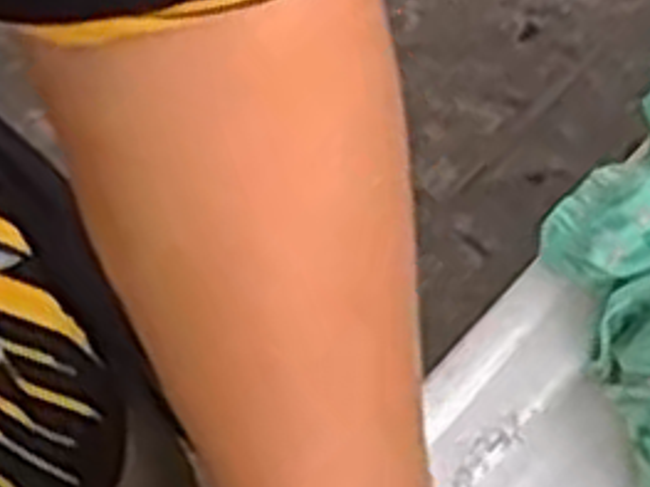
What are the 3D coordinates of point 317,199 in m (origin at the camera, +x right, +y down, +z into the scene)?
(-0.001, -0.011, 0.367)

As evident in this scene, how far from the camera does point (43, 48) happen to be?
35.9 centimetres

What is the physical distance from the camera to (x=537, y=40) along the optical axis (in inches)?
61.86

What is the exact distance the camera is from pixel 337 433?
369 mm

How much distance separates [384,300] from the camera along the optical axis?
14.85 inches

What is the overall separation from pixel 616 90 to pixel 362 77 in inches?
46.52

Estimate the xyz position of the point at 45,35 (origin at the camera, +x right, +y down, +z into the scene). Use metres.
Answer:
(-0.062, -0.047, 0.352)

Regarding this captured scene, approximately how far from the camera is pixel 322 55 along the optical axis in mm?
358

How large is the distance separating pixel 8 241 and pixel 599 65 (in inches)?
40.84

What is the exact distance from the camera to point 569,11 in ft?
5.164

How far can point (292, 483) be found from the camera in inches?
14.56

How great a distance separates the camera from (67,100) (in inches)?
14.34

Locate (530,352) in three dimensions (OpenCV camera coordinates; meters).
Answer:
(0.068, 0.036, 0.488)

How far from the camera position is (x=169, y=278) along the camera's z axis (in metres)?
0.370
